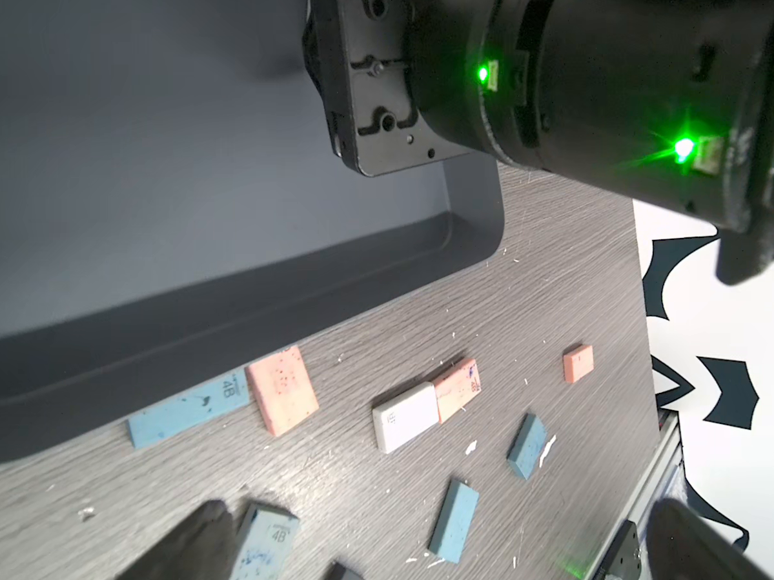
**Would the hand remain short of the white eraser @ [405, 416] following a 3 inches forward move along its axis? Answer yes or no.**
Yes.

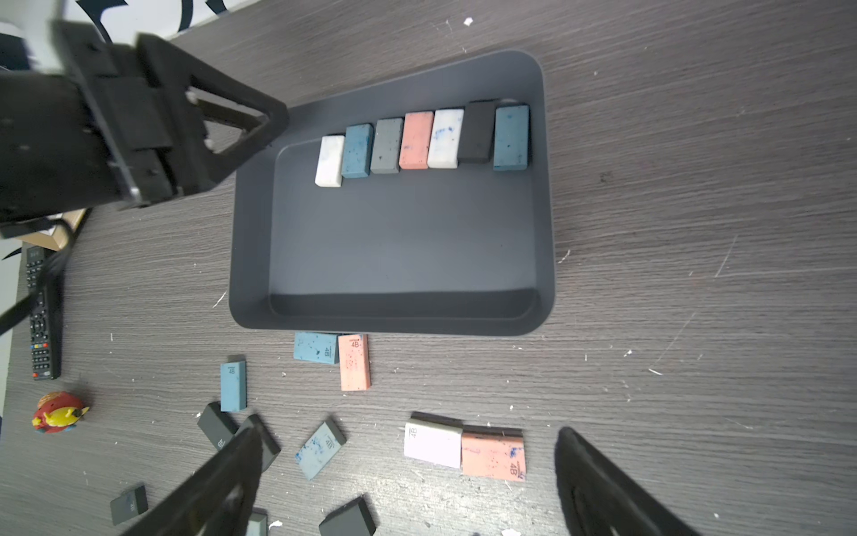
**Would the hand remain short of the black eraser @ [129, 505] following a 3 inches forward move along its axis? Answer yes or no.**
Yes.

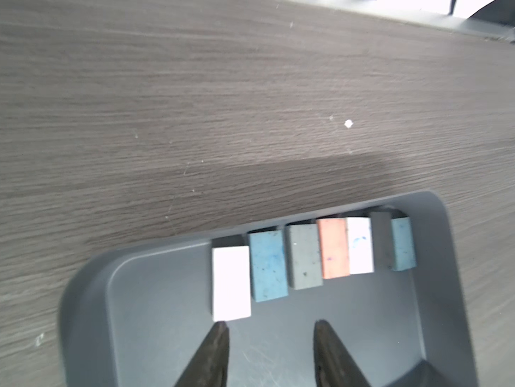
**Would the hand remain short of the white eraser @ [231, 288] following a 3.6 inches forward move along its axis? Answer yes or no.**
No.

